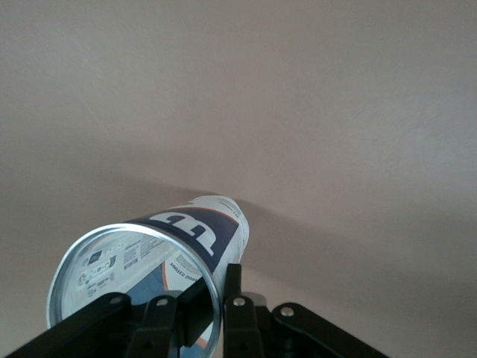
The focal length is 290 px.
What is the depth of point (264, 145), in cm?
31.6
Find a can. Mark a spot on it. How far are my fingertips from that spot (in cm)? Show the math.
Where the fingertips would meet: at (222, 291), depth ~ 16.4 cm
Can: at (146, 256), depth ~ 21.1 cm
Forward = object depth - fingertip depth = 21.1 - 16.4 = 4.7 cm
Right of the fingertips ~ -5.9 cm
Down from the fingertips ~ -0.7 cm
Total distance = sqrt(forward**2 + right**2 + down**2) = sqrt(4.7**2 + (-5.9)**2 + (-0.7)**2) = 7.6 cm
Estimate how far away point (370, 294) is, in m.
0.329
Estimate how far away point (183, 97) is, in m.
0.315
